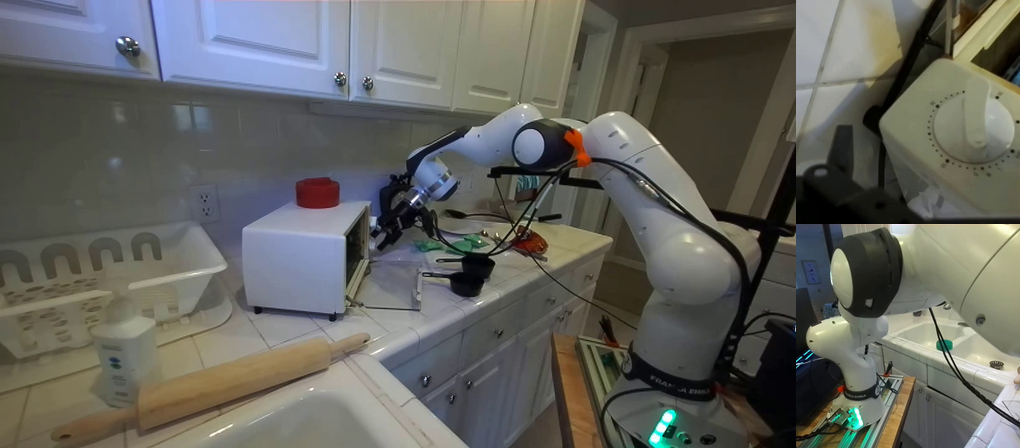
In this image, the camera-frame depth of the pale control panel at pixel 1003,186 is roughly 16.9 cm.
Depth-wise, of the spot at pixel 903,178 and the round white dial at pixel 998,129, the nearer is the round white dial at pixel 998,129.
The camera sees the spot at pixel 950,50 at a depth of 20.6 cm.
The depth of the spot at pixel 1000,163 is 17.4 cm.
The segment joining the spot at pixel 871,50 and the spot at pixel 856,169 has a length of 9.5 cm.
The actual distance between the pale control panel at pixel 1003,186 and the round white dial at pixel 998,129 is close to 2.8 cm.
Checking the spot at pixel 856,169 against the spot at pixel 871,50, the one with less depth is the spot at pixel 871,50.
